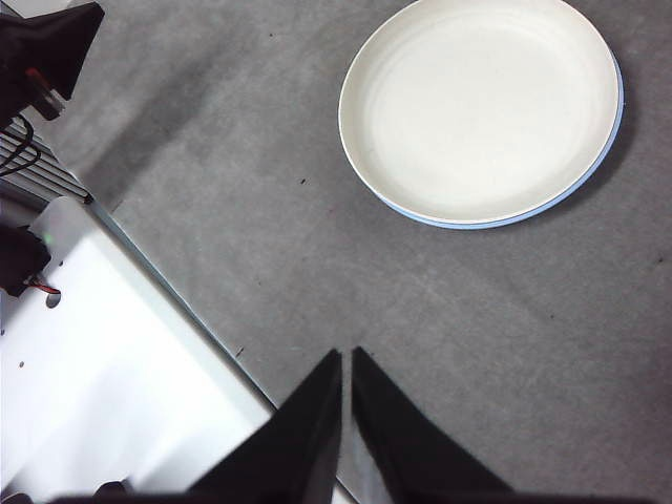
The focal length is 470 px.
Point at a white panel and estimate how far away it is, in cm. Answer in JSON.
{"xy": [116, 389], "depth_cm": 41.7}
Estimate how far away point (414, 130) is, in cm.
39.0
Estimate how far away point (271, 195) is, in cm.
42.8
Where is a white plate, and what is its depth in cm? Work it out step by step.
Position in the image: (481, 105)
Edges: (338, 114), (622, 114)
Apparent size = 622 - 338 = 284 px
Actual size ≈ 20.6 cm
Distance = focal length * actual size / apparent size = 470 * 20.6 / 284 = 34.1 cm
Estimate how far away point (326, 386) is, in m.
0.098
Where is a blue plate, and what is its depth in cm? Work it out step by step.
Position in the image: (616, 100)
Edges: (338, 114), (622, 114)
Apparent size = 622 - 338 = 284 px
Actual size ≈ 20.6 cm
Distance = focal length * actual size / apparent size = 470 * 20.6 / 284 = 34.1 cm
